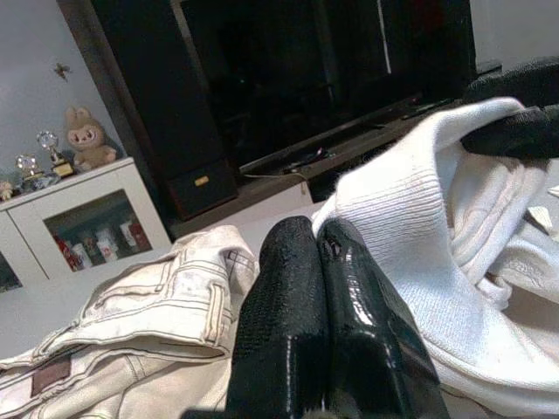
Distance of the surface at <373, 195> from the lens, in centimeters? About 9.9 centimeters
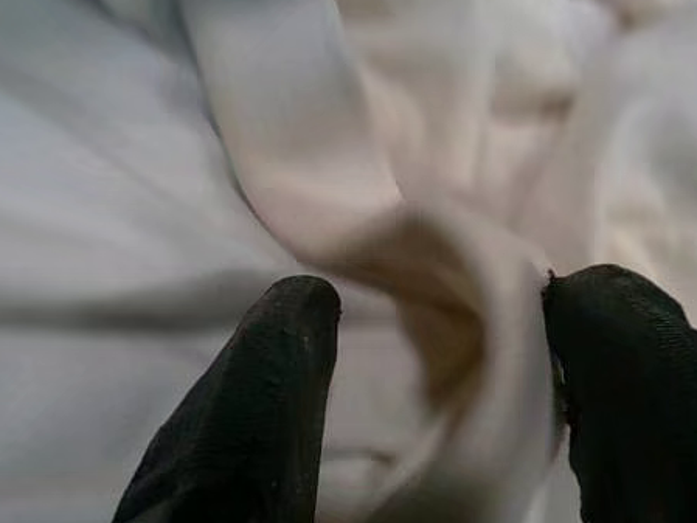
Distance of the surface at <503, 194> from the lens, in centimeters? About 13.3 centimeters
